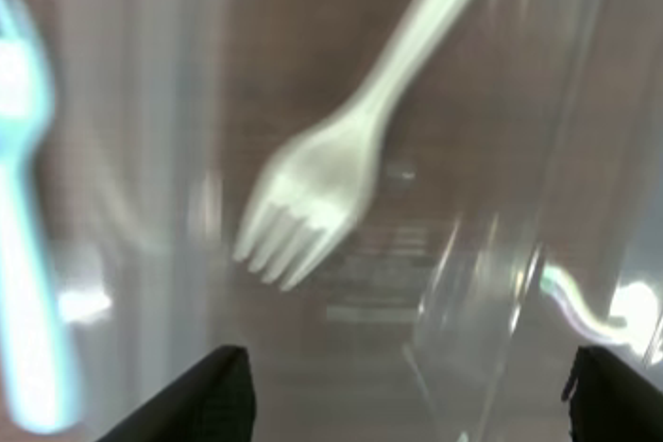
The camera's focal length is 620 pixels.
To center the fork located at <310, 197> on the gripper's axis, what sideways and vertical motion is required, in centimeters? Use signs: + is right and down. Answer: -3.4, 2.6
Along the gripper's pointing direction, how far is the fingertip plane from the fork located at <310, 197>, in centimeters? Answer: 10.1
